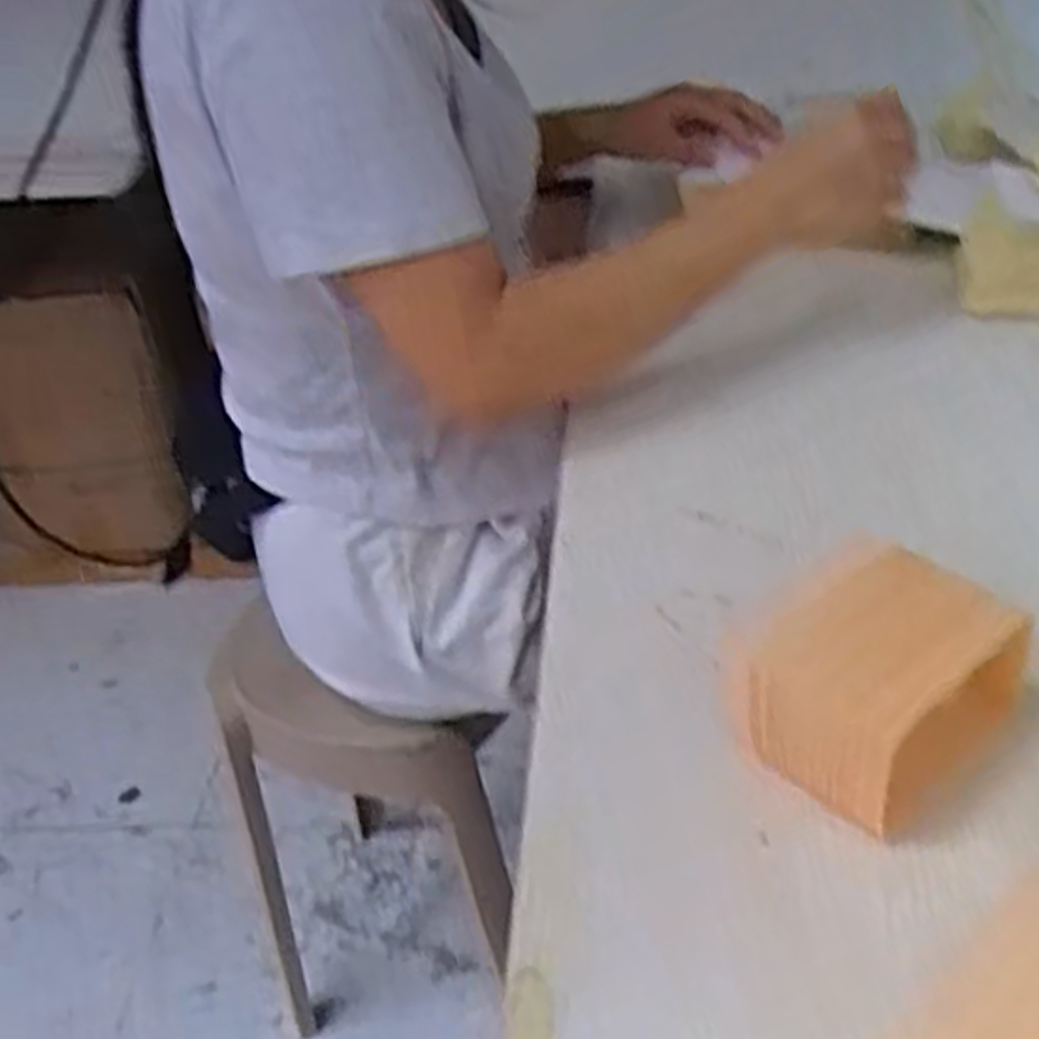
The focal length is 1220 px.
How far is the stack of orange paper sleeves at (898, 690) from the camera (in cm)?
51.2
